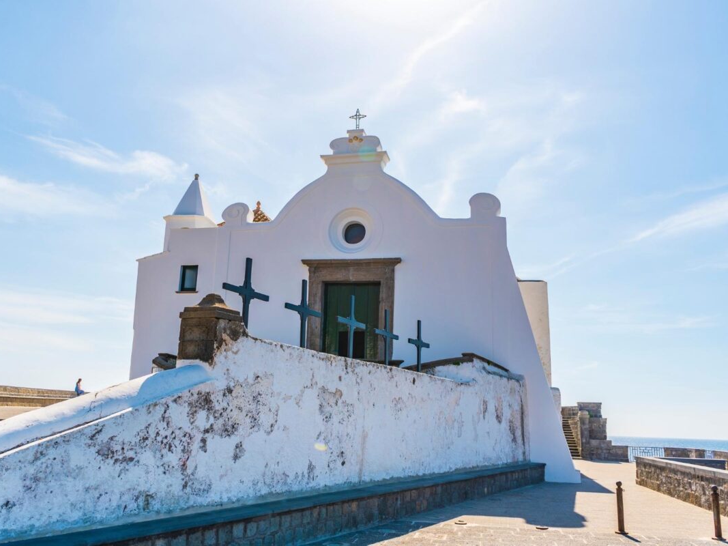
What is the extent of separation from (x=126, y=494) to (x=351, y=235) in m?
10.3

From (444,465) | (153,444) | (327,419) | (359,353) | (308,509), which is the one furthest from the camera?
(359,353)

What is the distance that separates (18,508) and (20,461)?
0.27m

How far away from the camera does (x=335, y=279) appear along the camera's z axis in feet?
45.5

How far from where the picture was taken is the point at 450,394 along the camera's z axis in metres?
10.1

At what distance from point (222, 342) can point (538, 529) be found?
4.17 m

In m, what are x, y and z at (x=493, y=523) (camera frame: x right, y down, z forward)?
(1.47, 2.84, 7.43)

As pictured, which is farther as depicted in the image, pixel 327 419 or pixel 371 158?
pixel 371 158

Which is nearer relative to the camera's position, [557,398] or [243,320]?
[243,320]

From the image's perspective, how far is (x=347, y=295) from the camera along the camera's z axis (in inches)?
552

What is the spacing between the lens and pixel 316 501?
19.8 feet

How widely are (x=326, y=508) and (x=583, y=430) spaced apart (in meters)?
17.9

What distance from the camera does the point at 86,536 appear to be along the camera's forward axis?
385 centimetres

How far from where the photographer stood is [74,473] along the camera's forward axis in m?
4.12

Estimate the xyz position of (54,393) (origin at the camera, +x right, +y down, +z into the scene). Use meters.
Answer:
(-8.05, 3.14, 16.83)

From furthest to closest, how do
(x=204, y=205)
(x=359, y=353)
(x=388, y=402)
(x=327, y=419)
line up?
(x=204, y=205) > (x=359, y=353) > (x=388, y=402) > (x=327, y=419)

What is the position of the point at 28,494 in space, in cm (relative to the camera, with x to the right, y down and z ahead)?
(-200, 132, 384)

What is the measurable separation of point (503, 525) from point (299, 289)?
25.2ft

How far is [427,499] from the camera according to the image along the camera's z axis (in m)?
8.26

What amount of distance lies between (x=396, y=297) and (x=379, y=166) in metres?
2.94

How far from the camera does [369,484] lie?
768cm

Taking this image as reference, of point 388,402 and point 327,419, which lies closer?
point 327,419

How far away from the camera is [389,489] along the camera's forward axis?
7359 mm
